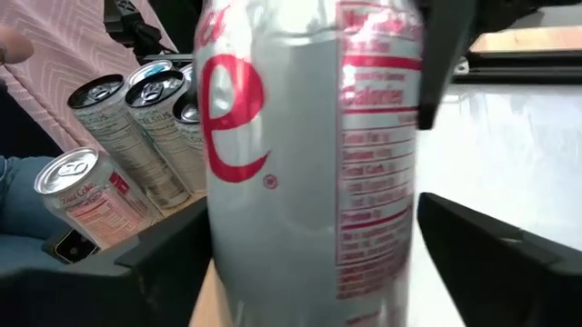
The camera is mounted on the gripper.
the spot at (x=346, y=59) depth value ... 0.065m
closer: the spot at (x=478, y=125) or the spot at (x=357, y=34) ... The spot at (x=357, y=34)
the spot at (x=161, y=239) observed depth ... 0.071m
